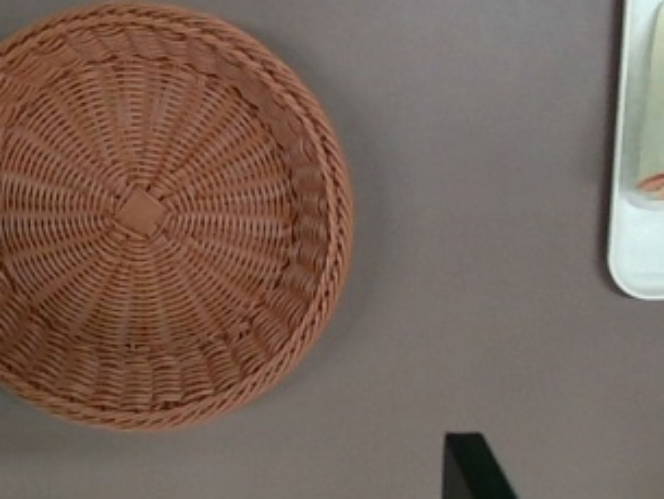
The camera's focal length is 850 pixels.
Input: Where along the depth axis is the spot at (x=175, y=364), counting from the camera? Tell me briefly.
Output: 62.5 centimetres, roughly.
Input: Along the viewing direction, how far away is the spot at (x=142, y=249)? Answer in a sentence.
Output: It's roughly 61.3 centimetres from the lens.
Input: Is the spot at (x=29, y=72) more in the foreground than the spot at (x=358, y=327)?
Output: yes
